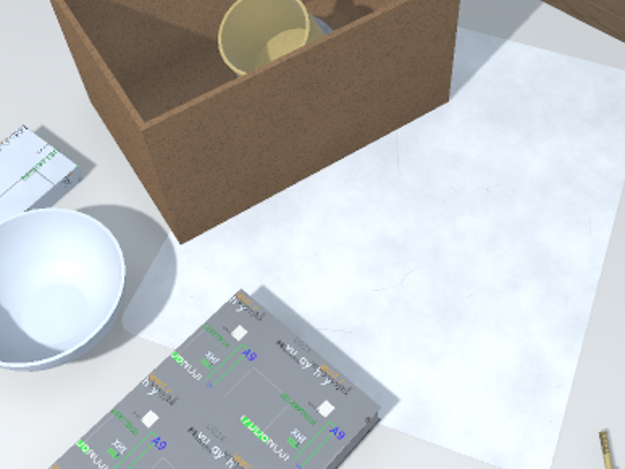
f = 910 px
Estimate the distance that separates the bowl seen at 36,290 and the box seen at 10,181. [centimeters] Answer in JSON. Answer: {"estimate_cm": 11.0}
How far away from the viewer does the box seen at 10,181 sit? [centimeters] Answer in JSON. Answer: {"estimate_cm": 84.6}
Which lies at the greater depth: the book seen at 205,453 or the bowl seen at 36,290? Answer in JSON. Answer: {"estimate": "bowl"}
